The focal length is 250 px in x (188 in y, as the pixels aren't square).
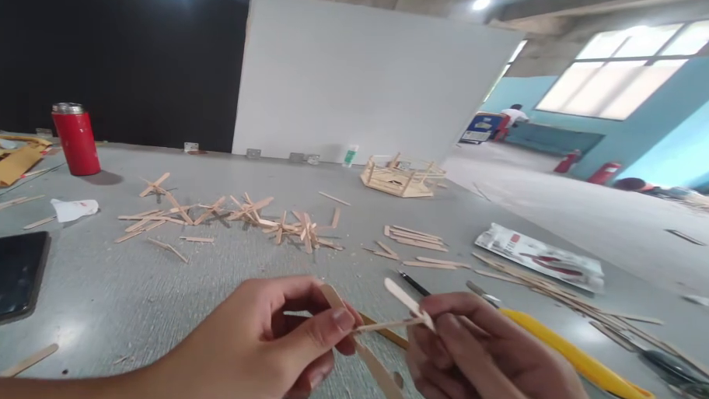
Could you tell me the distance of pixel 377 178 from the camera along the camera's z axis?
861mm

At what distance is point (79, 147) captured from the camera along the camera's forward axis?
0.372 m

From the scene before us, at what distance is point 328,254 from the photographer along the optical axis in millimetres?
468

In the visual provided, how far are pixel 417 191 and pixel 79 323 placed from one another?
812 mm

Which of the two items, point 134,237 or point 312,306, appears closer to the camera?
point 312,306

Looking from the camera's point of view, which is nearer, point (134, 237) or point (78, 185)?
point (134, 237)

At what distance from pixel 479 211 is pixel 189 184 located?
751 mm

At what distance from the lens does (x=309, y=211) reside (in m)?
0.592

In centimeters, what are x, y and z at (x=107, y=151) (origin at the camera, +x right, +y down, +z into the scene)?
(-71.0, -17.6, 54.4)

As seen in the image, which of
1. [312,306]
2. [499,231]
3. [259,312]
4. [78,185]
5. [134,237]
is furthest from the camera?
[499,231]

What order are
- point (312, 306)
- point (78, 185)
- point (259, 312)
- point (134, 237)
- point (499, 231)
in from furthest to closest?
point (499, 231) > point (78, 185) > point (134, 237) > point (312, 306) > point (259, 312)

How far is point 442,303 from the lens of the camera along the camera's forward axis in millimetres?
215

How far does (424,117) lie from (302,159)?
0.434m

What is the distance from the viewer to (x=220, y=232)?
423 mm

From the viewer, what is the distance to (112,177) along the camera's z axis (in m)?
0.451

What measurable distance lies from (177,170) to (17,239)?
0.393 metres

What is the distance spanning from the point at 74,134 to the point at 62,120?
0.042 meters

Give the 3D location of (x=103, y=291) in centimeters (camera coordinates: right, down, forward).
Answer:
(-30.1, 16.0, 25.2)

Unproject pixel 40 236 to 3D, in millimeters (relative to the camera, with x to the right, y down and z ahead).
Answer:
(-456, 87, 258)

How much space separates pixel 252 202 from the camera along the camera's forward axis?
0.481 meters

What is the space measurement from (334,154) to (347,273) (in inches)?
24.31

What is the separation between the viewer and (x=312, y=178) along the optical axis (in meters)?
0.780

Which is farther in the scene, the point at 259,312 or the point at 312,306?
the point at 312,306
